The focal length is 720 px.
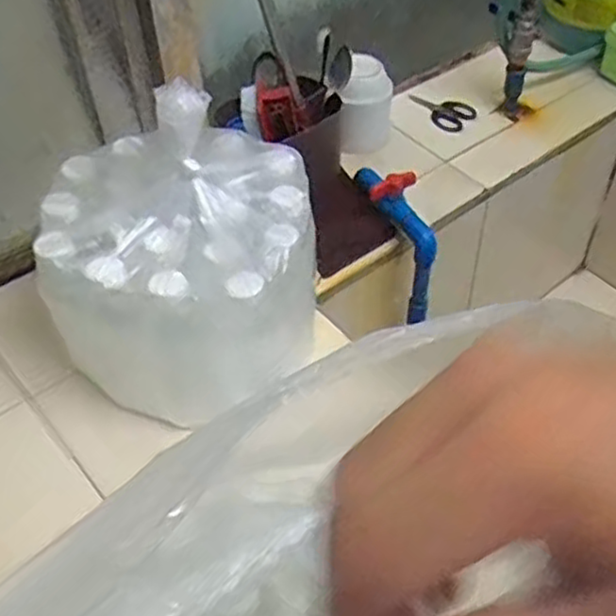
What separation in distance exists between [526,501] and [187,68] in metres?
0.753

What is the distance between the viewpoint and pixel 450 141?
3.677 ft

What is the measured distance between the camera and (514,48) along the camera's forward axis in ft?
3.425

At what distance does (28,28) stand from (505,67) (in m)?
0.697

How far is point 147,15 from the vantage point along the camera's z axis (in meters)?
0.761

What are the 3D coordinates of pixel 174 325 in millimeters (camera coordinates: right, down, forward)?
(-113, 15, 623)

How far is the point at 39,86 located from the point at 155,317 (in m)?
0.311

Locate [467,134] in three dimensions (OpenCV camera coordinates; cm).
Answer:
(25.2, -27.4, 111.3)

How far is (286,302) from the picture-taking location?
666 mm

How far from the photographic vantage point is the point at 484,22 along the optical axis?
118.8 centimetres

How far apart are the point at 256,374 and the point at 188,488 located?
41.0 cm

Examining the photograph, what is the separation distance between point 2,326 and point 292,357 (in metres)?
0.334

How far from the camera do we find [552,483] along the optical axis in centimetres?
15.1

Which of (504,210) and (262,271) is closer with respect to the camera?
(262,271)

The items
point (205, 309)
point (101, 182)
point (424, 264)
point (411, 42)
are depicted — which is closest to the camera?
point (205, 309)

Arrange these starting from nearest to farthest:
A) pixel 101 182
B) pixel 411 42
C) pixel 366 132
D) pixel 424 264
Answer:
pixel 101 182 → pixel 424 264 → pixel 366 132 → pixel 411 42

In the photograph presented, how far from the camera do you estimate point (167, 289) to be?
61.0 centimetres

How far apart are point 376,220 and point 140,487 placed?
2.408 ft

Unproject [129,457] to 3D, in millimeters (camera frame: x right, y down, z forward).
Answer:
(-166, 139, 695)

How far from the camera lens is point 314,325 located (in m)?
0.779

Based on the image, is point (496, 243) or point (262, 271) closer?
point (262, 271)

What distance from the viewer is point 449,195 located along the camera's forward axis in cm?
101.3

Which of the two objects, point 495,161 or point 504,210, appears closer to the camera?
point 495,161
